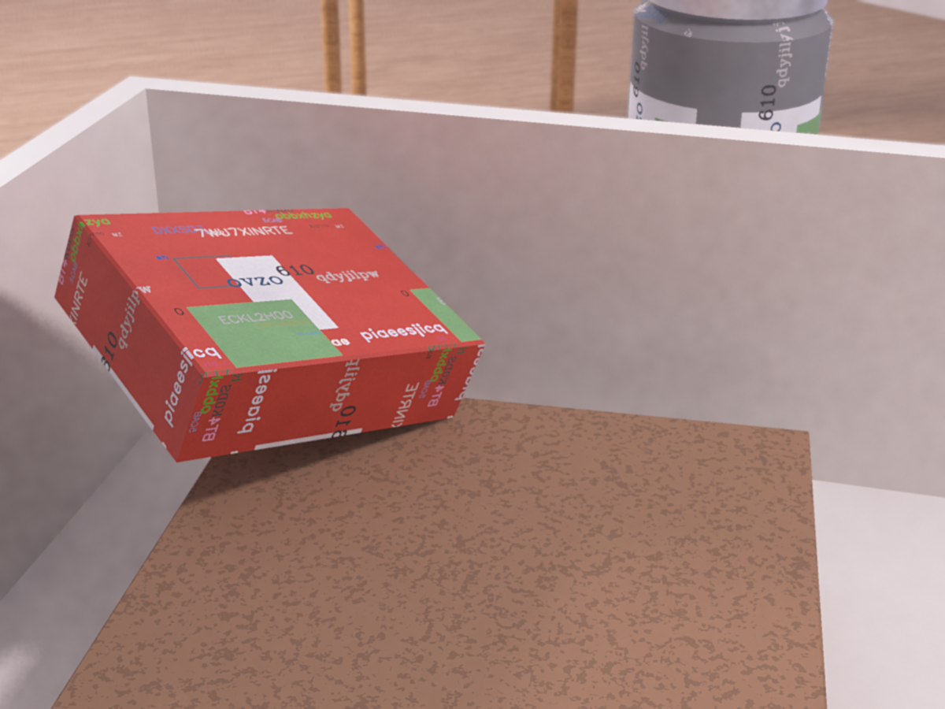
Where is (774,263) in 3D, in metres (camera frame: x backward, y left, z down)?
(-0.436, -0.095, -0.029)

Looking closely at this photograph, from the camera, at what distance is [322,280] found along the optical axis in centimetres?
38.6

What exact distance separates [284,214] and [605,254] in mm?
106

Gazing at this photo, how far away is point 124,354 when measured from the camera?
0.356 meters

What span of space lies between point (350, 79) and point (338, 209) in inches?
105.10

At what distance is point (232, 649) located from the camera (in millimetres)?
314

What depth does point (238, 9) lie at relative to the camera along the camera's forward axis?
3.538 meters

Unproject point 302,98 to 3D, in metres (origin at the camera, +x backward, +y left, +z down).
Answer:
(-0.452, 0.055, -0.083)

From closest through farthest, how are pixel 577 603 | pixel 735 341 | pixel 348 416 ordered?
pixel 577 603, pixel 348 416, pixel 735 341

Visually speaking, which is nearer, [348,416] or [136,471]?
[348,416]

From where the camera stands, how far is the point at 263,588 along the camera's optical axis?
33.4 centimetres

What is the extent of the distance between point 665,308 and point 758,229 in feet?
0.133

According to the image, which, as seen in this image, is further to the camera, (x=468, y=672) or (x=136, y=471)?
(x=136, y=471)

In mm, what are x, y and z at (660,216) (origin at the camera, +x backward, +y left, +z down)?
(-438, -59, -44)

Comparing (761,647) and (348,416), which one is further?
(348,416)

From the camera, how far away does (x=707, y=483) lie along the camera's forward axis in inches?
14.78

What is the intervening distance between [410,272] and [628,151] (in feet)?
0.262

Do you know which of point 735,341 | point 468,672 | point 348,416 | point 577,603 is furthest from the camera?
point 735,341

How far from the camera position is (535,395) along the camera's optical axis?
0.480 metres

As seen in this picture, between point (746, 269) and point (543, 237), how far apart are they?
6.5cm

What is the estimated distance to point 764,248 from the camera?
435 millimetres

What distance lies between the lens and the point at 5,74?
3.044 m

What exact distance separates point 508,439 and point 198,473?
128mm
